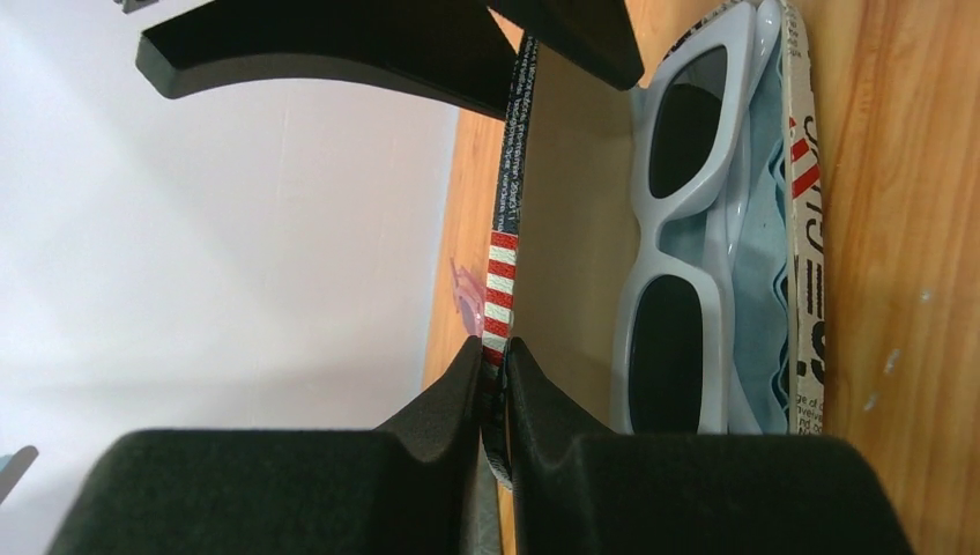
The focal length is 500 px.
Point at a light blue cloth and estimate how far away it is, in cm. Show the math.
Position in the image: (764, 251)
Edges: (740, 239), (786, 238)
Span in the image = √((786 − 740)² + (239 − 238)²) = 46 px
Physical span ≈ 1.4 cm
Depth = focal length × physical span ÷ span in the image = 500 × 1.4 ÷ 46 = 15.2 cm
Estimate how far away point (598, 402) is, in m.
0.159
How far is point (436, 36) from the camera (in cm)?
15.5
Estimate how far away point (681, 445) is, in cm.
3.4
